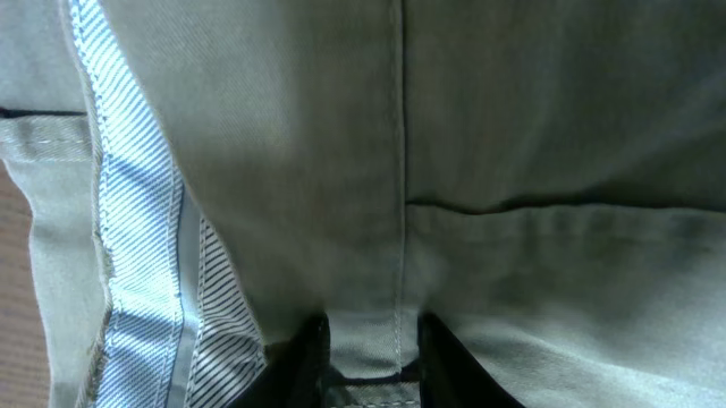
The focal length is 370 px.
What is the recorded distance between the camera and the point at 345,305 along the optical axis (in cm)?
9.4

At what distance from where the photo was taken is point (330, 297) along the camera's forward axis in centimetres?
9.4

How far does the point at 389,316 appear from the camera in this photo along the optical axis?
0.10m

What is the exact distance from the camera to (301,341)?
0.08m

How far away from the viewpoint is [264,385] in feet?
0.22

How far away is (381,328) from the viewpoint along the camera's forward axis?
0.10 meters

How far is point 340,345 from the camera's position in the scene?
95 millimetres

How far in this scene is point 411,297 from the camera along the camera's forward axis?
0.10 meters

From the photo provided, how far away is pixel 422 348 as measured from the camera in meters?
0.09
